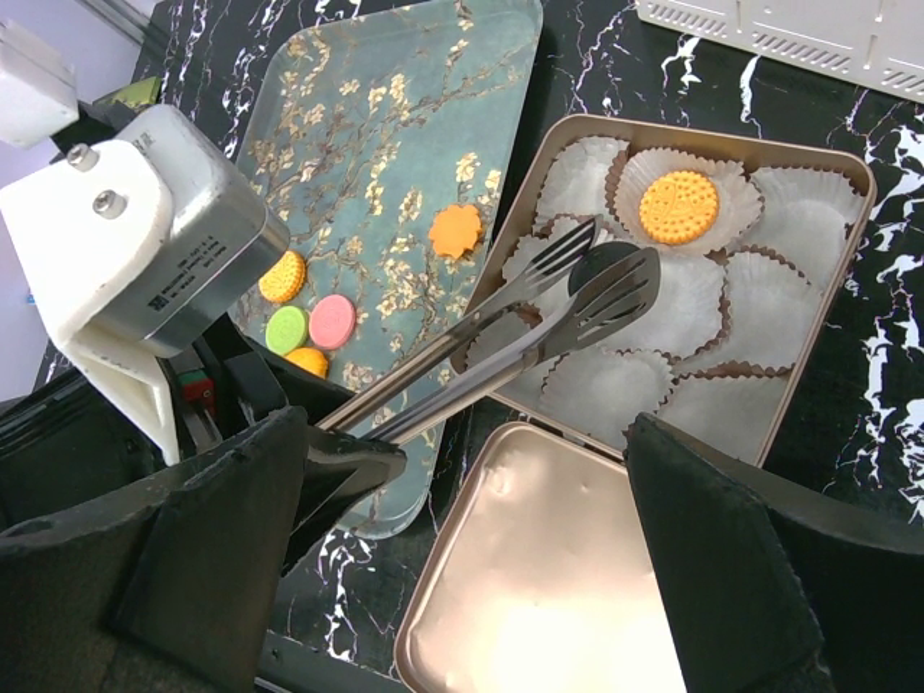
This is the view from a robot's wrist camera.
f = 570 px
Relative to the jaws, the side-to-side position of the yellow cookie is 13 cm right.
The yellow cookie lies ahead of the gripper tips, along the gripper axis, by 21 cm.
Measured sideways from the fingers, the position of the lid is 4 cm right.
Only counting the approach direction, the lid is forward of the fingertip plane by 4 cm.
